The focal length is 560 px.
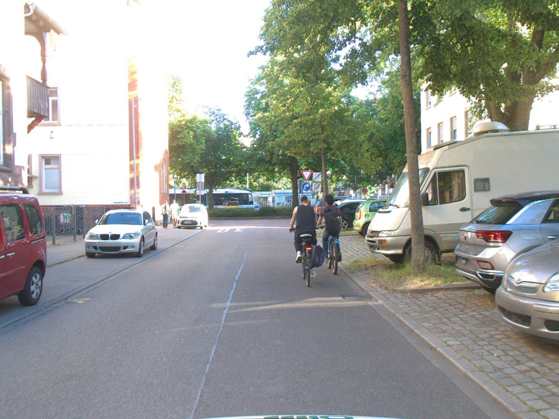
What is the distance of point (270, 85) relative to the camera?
24.9 m

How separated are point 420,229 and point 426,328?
3866mm

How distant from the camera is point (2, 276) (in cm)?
809

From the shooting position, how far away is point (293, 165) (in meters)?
57.2

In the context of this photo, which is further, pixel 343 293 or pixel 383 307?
pixel 343 293

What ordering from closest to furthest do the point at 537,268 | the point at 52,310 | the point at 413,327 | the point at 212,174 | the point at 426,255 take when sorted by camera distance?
the point at 537,268, the point at 413,327, the point at 52,310, the point at 426,255, the point at 212,174

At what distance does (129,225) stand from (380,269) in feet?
30.3

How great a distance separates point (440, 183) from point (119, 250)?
952 centimetres

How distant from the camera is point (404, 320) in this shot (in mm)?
7841

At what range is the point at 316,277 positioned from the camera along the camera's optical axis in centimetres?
1129

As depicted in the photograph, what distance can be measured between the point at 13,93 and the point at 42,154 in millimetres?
18290

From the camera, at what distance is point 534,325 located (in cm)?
576

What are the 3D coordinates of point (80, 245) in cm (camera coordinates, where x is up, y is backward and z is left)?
(-127, -2087, 737)

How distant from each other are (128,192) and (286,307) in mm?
27477

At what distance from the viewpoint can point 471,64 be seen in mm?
10924

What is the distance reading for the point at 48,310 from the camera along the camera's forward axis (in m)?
9.14

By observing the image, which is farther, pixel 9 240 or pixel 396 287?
pixel 396 287

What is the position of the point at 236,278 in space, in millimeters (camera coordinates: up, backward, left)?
(-1425, -12204, 942)

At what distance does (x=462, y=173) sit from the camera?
12.3 meters

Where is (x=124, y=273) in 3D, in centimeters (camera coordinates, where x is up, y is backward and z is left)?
(-149, -1385, 381)

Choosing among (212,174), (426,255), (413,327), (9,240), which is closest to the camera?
(413,327)

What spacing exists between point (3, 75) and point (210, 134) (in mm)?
31441
